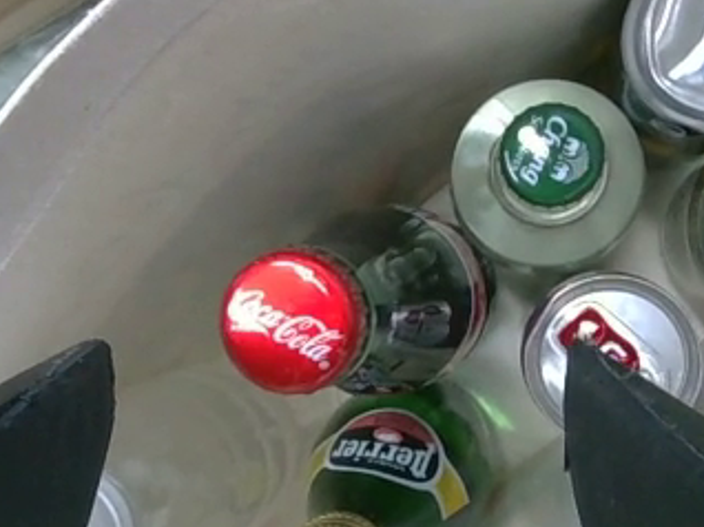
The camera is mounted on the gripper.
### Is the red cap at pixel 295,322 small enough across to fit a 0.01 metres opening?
No.

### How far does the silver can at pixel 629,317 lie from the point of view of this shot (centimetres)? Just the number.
25.7

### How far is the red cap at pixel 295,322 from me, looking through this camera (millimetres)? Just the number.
158

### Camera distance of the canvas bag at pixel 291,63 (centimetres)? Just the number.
21.5

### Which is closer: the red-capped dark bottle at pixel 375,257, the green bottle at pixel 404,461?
red-capped dark bottle

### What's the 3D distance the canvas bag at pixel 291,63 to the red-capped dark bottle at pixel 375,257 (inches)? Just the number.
2.1

